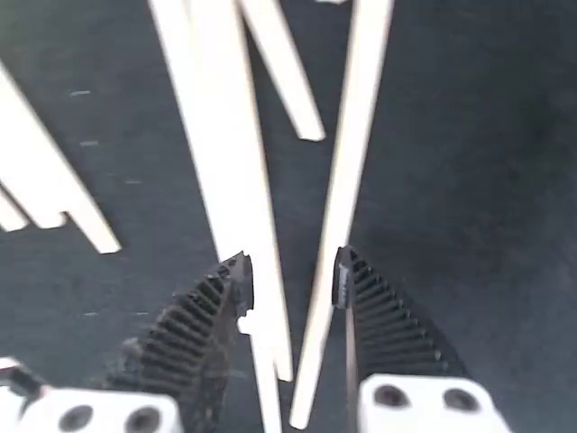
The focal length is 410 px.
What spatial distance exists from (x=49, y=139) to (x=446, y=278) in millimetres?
150

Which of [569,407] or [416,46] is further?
[569,407]

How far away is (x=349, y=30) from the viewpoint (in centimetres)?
12.6

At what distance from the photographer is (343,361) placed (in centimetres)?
17.5

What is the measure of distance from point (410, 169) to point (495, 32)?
4.9 cm

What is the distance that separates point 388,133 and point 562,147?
63mm

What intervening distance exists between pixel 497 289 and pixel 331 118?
0.097m

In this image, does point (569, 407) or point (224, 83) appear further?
point (569, 407)

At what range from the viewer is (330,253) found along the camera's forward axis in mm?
150

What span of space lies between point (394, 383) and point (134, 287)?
0.108m

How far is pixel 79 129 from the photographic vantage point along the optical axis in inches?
5.16

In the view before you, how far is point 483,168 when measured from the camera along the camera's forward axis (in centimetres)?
14.5

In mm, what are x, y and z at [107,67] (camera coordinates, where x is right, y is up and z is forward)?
(-54, 44, 125)

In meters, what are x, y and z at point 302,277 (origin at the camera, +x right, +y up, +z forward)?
(0.007, -0.025, 0.157)

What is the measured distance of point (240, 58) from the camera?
0.126 m

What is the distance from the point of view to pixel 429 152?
0.141 metres

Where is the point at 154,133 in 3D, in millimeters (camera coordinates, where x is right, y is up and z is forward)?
(-42, 25, 133)

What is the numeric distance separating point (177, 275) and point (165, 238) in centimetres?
1.5

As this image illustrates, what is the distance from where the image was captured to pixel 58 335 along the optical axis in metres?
0.158

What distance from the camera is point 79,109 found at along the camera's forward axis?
12.9 cm
